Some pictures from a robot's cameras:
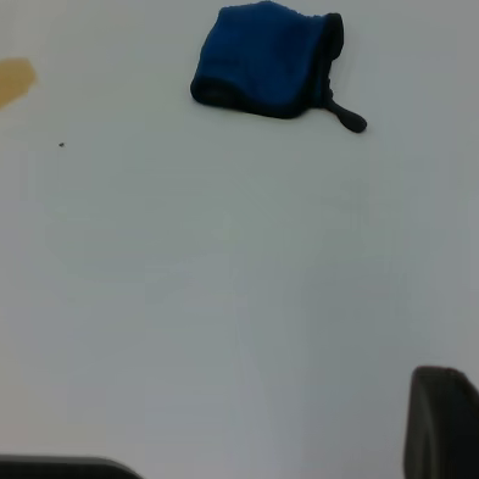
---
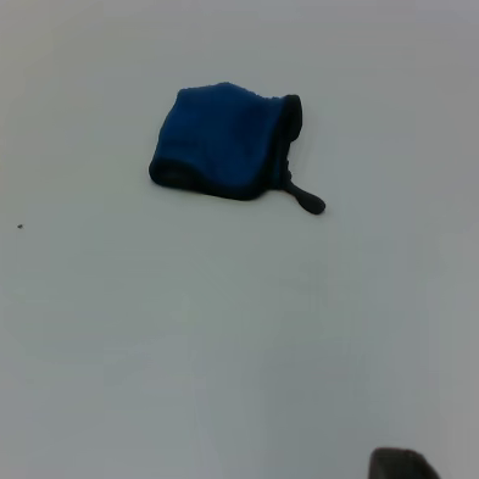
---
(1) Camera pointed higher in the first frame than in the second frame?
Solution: no
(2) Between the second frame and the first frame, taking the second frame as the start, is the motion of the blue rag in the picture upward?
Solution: yes
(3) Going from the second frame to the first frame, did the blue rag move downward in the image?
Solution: no
